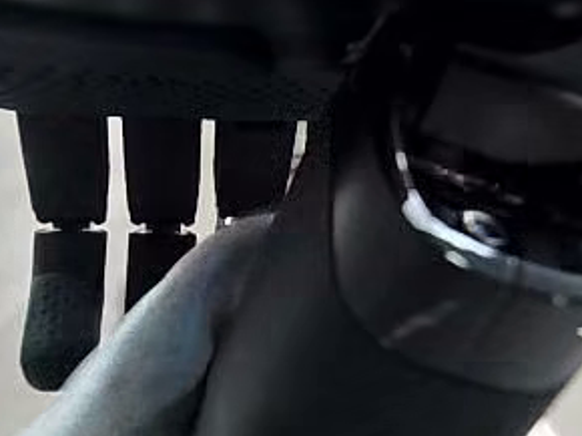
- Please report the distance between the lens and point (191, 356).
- 8.4 centimetres.
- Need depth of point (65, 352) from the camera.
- 13.4 centimetres.
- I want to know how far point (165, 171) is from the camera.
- 14.7 centimetres.
